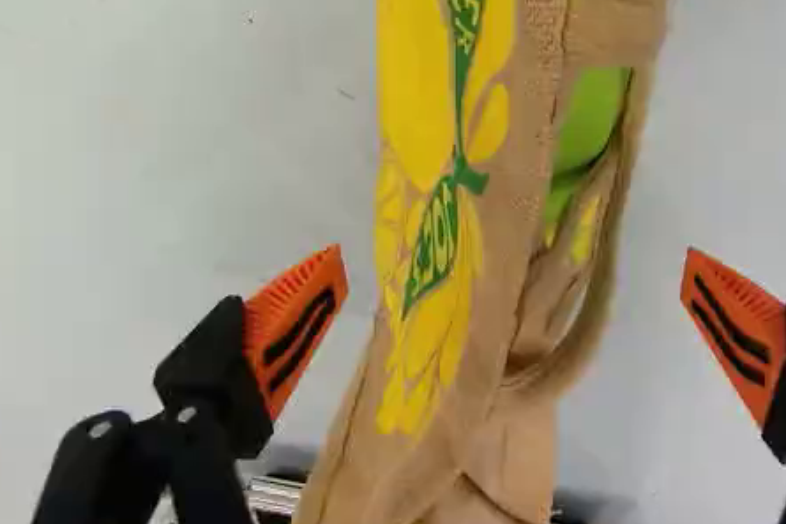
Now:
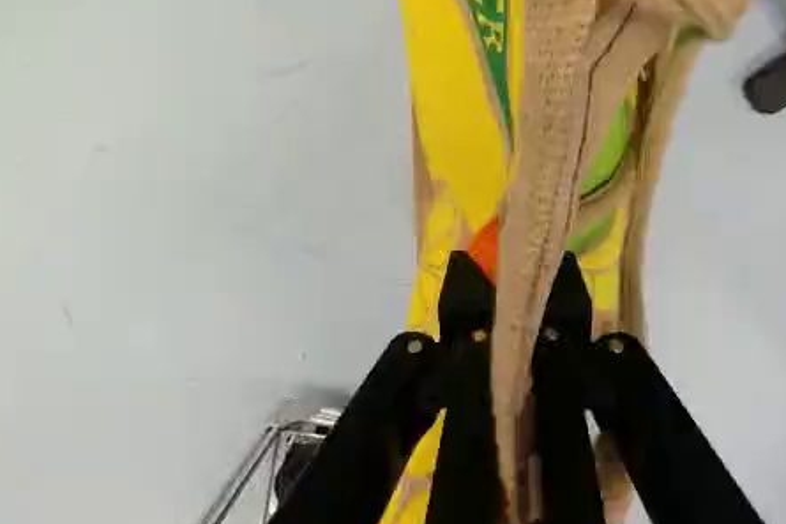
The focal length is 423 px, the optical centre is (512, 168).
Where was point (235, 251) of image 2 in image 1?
[110, 265]
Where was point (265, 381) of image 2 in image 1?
hidden
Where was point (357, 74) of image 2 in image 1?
out of view
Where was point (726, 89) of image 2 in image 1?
out of view
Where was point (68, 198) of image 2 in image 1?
out of view
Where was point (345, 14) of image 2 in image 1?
out of view
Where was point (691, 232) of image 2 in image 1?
out of view
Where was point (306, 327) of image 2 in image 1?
hidden
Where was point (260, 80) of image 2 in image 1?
out of view
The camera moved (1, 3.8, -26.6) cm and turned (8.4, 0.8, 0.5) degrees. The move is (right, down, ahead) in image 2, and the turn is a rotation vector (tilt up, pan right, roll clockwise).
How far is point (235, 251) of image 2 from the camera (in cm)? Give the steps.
In image 1: (110, 265)
Lens distortion: too large to triangulate
Estimated depth ≈ 69.5 cm
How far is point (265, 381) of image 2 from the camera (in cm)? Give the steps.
In image 1: hidden, so can't triangulate
Estimated depth ≈ 73.1 cm
